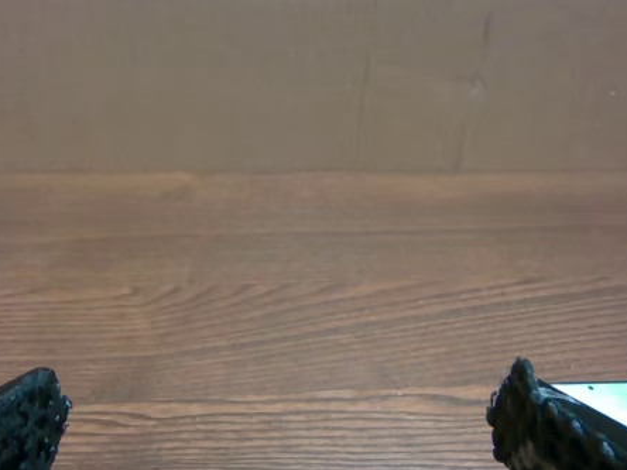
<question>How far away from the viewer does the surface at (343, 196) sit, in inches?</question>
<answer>22.1 in.</answer>
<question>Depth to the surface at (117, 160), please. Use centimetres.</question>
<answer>Depth: 58.8 cm.</answer>
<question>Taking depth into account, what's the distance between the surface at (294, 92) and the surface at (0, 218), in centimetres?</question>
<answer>It's about 36.6 cm.</answer>
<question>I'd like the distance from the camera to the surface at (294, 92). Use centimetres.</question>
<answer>It's about 57.7 cm away.</answer>
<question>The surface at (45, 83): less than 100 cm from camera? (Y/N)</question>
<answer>Y</answer>
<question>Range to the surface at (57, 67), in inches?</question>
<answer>Somewhere near 20.6 in.</answer>
